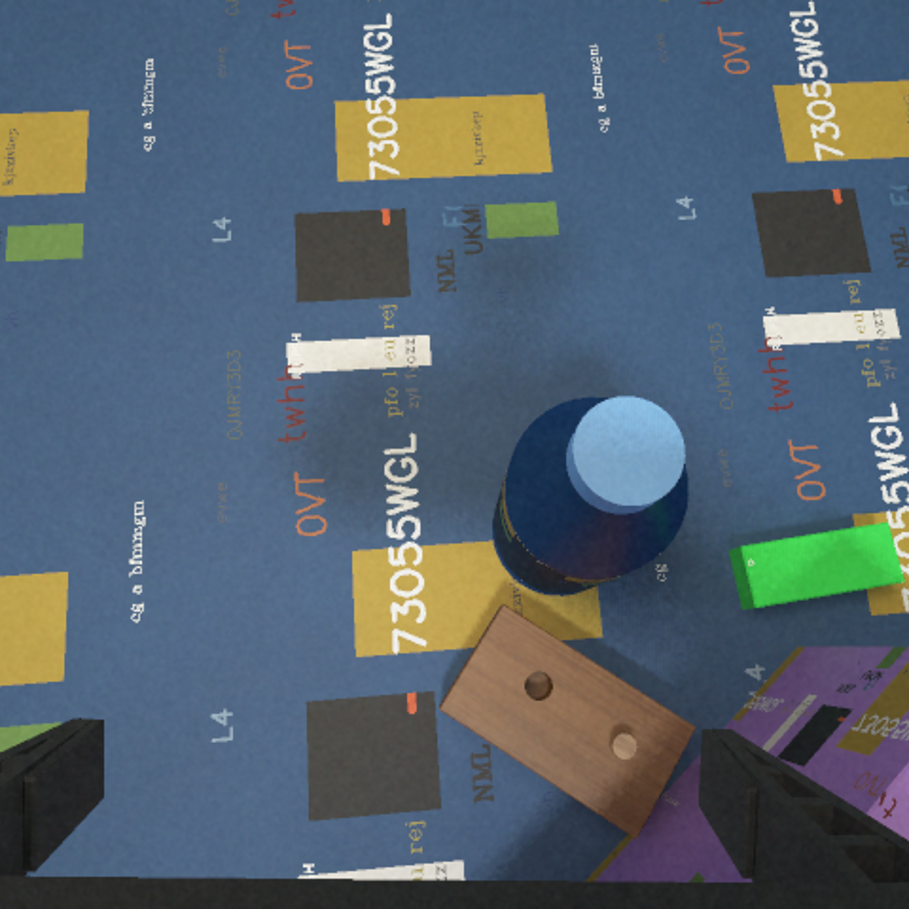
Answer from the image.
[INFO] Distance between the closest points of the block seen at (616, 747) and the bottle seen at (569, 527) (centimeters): 1.3 centimetres
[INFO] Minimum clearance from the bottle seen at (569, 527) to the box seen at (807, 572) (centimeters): 4.8 centimetres
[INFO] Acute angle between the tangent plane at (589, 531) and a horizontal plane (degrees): 61°
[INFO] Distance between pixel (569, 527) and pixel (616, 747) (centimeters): 11.3 centimetres
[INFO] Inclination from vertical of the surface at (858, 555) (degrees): 90°
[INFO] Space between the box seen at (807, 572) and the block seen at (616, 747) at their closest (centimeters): 5.6 centimetres
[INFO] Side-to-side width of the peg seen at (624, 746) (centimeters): 0.9 centimetres
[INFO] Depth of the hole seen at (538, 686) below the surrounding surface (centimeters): 1.5 centimetres
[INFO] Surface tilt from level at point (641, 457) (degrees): 0°
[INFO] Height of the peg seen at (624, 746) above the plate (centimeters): 0.8 centimetres
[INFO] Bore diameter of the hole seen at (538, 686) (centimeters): 1.1 centimetres
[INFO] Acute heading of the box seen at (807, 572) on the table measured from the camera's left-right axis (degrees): 9°
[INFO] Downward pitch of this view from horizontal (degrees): 76°
